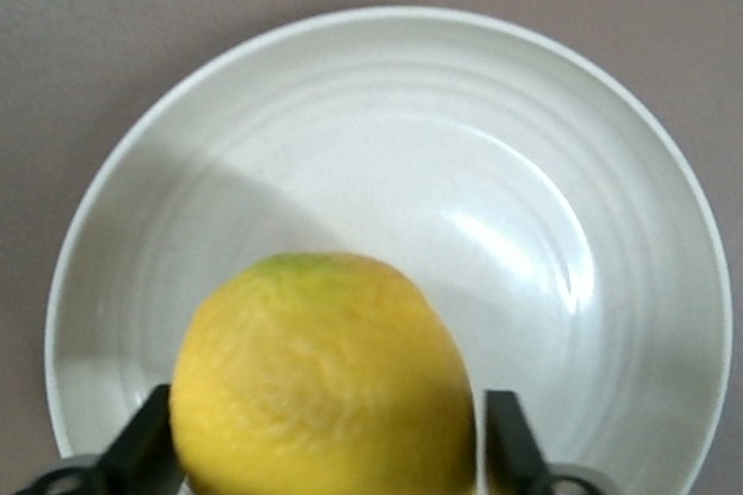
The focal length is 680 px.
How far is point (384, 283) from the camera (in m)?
0.138
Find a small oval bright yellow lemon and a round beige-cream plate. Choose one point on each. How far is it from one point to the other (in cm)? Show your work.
Small oval bright yellow lemon: pixel (322, 409), depth ≈ 12.0 cm
Round beige-cream plate: pixel (547, 155), depth ≈ 20.4 cm
Offset across the image ≈ 7.8 cm
Depth offset = 20.4 - 12.0 = 8.4 cm
Distance = √(offset across the image² + depth offset²) = √(7.8² + 8.4²) = 11.5 cm
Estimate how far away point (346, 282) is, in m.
0.135
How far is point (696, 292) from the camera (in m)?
0.207
